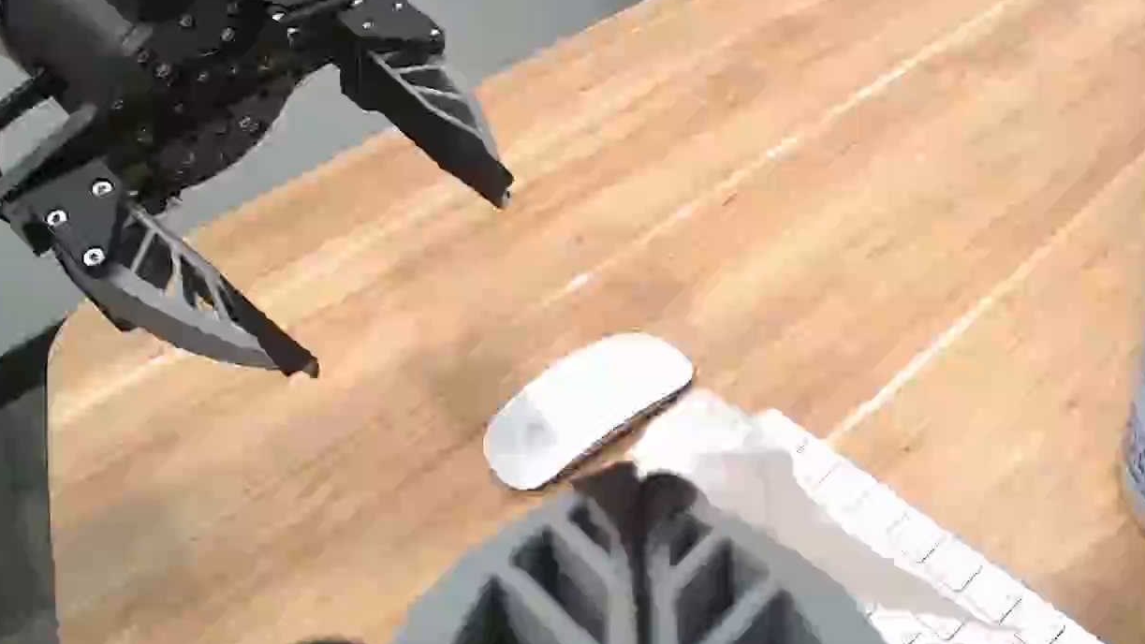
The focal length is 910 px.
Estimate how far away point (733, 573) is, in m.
0.094
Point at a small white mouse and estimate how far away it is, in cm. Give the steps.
Pixel: (584, 398)
Edges: (489, 464), (667, 343)
Apparent span = sqrt((667 - 489)**2 + (464 - 343)**2) = 215 px
Actual span ~ 11.2 cm
Distance = focal length * actual span / apparent span = 910 * 11.2 / 215 = 47.4 cm
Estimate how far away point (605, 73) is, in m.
0.784
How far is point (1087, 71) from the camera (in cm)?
63.5
